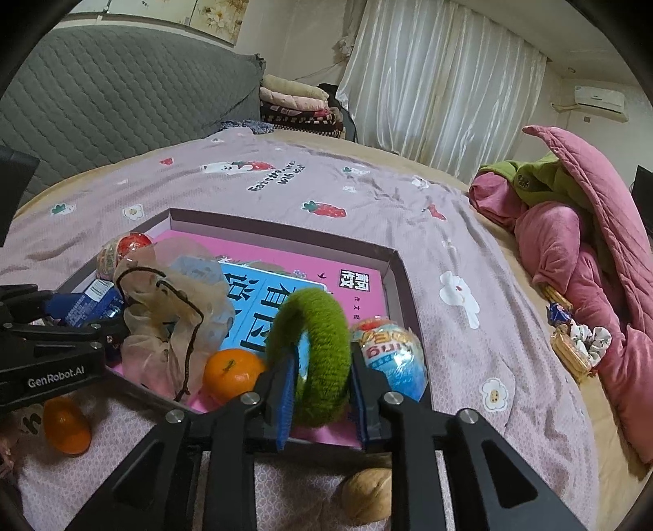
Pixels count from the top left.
1. Tell me the distance from the viewpoint to point <393, 370>. Report lengths in cm. Leave out the unit.
11.5
2. How far apart are point <455, 183> and point <222, 233> in real space, point to point in cm? Leave out the unit.
118.5
3. I'd like to know which is nearer the camera: point <424, 121> or point <371, 182>.
point <371, 182>
4. How far off is point <387, 108> from whoever took this picture in cm? Leave out the unit.
204.3
5. Need the closer of point <455, 183> and point <222, 233> to the camera.
point <222, 233>
6. What's the z-distance of point <391, 446> from the camera in cm? Leave out the unit.
6.1
